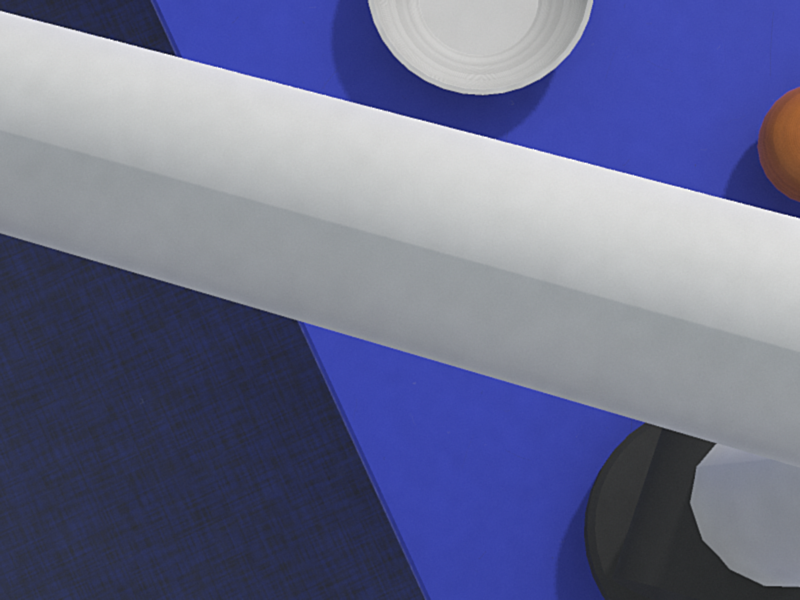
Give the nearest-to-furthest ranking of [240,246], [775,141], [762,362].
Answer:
[762,362], [240,246], [775,141]

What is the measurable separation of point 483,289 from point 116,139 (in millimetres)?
149

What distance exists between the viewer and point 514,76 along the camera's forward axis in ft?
5.533

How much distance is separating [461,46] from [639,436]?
0.249 m

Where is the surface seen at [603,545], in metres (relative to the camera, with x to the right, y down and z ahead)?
(0.111, 0.134, 1.635)

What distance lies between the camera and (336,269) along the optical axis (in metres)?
1.022

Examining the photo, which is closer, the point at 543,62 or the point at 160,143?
the point at 160,143

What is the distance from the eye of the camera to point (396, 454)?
1677 millimetres

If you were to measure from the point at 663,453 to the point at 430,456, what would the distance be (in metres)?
0.238

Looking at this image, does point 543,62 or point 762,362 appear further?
point 543,62

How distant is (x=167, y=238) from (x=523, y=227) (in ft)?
0.445

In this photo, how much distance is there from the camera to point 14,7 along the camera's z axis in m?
2.685

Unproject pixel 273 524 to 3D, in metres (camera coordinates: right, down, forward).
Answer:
(-0.111, 0.197, 2.618)

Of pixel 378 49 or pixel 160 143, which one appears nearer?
pixel 160 143

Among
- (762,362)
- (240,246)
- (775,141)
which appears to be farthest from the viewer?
(775,141)

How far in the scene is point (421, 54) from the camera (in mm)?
1694

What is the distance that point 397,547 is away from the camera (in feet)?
8.582

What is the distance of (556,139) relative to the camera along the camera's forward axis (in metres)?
1.704

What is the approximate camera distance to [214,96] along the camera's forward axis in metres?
1.053

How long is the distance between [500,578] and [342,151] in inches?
26.61

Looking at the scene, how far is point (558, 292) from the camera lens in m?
0.988

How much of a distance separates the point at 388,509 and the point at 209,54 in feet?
0.919

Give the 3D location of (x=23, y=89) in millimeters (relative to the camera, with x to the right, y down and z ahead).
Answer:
(-135, -76, 1071)
